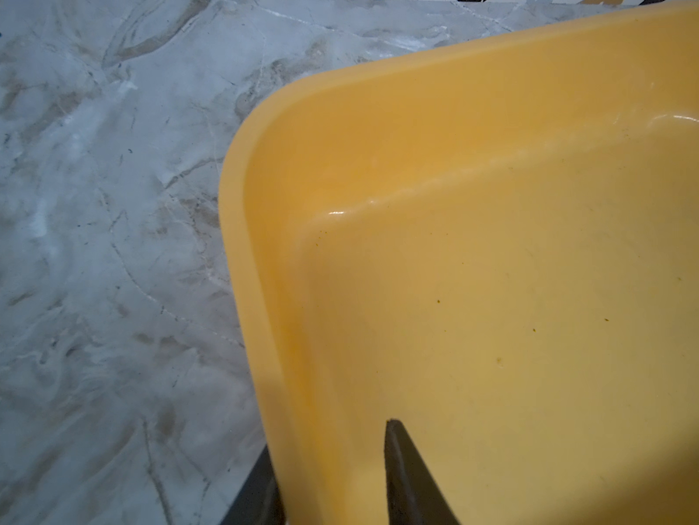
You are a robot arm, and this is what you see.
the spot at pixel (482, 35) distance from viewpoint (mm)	246
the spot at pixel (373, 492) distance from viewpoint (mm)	123
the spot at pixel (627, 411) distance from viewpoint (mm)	151
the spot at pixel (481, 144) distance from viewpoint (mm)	174
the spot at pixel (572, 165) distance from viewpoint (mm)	196
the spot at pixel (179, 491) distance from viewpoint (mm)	119
